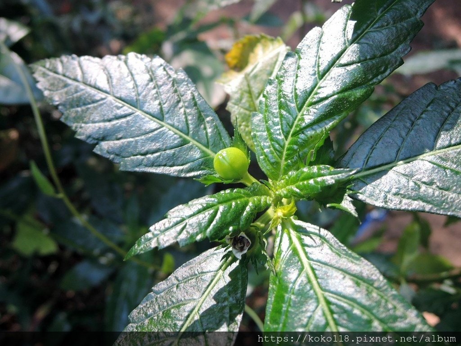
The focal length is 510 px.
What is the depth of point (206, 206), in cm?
9.2
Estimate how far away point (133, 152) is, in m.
0.109
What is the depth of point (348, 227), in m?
0.170
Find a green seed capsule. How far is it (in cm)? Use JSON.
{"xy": [231, 164], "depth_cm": 10.0}
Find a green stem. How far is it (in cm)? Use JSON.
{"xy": [254, 317], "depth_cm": 14.7}
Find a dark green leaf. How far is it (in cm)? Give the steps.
Position in the image: (135, 112)
Edge pixels: (32, 65), (218, 150)
Apparent span = sqrt((218 - 32)^2 + (150 - 65)^2) = 205 px
Actual span ≈ 4.5 cm
Distance = focal length * actual span / apparent span = 510 * 4.5 / 205 = 11.2 cm
